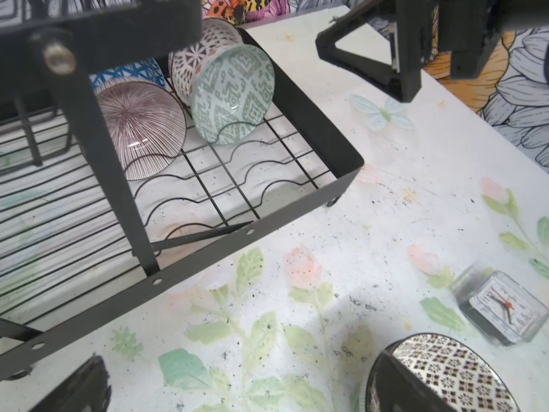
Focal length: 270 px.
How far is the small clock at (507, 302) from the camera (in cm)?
28.8
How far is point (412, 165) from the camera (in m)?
0.418
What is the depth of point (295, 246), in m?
0.334
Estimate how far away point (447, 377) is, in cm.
24.1
